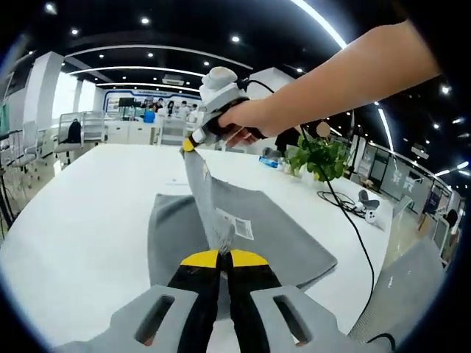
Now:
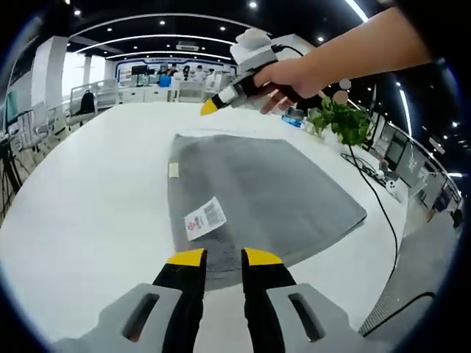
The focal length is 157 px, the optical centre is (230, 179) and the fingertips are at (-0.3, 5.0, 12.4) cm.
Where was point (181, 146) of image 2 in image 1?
[161, 207]
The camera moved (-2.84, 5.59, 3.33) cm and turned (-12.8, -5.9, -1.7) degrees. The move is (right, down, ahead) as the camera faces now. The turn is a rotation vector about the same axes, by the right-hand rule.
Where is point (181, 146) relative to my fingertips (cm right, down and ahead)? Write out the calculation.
Same point in image 1: (161, 207)
Lens distortion: too large to triangulate
Depth ≈ 33.7 cm
Right of the camera ≈ -11.2 cm
Down from the camera ≈ -7.4 cm
From the fingertips = (right, down, depth) - fingertips = (-11.2, -7.4, 33.7) - (-0.3, 5.0, 12.4) = (-10.9, -12.4, 21.3) cm
Between the fingers? no
